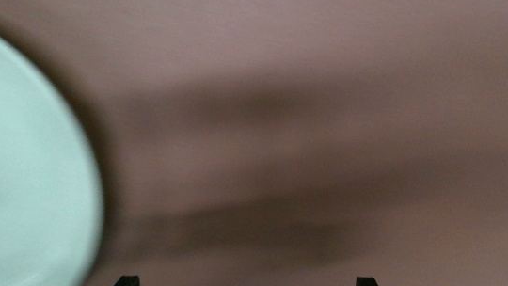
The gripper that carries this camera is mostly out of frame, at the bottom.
How far left or right, up or down, and forward or back must the fingertips move to reach the pale green plate at pixel (x=34, y=176)?
Answer: Left 12.4cm; up 4.2cm; forward 4.4cm
